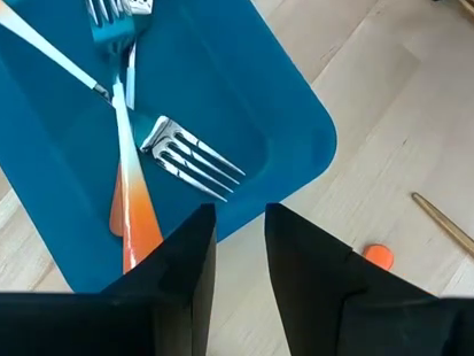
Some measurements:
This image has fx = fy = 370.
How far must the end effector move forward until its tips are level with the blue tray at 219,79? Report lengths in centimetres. Looks like 13.1 centimetres.
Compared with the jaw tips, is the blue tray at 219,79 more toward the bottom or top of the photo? The blue tray at 219,79 is closer to the top edge than the jaw tips.
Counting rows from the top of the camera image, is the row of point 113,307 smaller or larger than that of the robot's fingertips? The row number is larger for point 113,307.
